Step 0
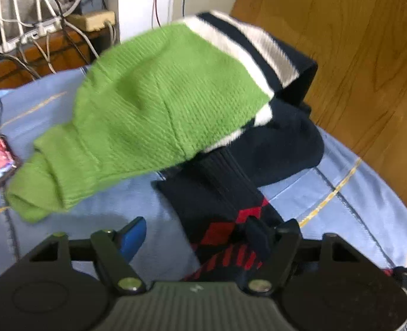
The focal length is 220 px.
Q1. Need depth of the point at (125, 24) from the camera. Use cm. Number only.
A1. 37.8

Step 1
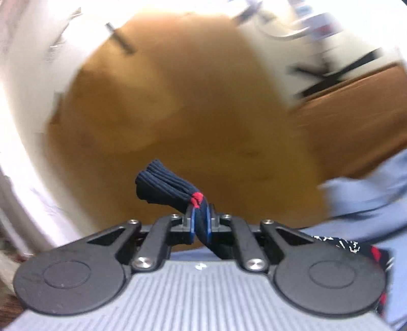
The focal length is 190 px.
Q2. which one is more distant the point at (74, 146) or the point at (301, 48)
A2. point at (74, 146)

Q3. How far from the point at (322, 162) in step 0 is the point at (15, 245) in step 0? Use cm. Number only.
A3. 34.8

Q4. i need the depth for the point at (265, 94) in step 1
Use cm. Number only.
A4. 25.2

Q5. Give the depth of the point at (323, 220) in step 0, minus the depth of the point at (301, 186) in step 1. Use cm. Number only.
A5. -9.0

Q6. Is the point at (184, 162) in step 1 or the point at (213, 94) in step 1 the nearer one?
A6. point at (213, 94) in step 1

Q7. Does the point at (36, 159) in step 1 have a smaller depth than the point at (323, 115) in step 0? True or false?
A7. False.

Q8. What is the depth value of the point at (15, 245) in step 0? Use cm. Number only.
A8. 13.1

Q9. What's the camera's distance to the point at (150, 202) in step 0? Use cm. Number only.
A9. 18.5

